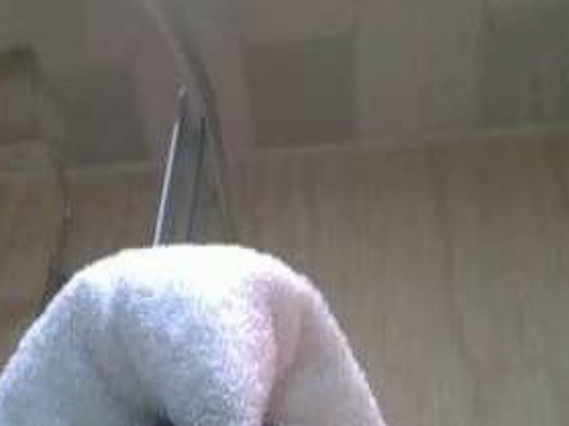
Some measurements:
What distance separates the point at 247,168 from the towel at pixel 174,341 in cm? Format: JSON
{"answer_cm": 184}
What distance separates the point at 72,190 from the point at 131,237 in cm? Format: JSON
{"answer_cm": 29}
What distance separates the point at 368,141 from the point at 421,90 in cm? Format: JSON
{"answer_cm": 19}
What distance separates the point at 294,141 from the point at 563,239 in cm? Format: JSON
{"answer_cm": 74}
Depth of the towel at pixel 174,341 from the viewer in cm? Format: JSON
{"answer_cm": 21}
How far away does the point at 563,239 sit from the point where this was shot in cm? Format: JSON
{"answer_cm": 178}
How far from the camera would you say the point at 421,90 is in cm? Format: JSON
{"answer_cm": 193}
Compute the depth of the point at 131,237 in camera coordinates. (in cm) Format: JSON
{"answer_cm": 192}
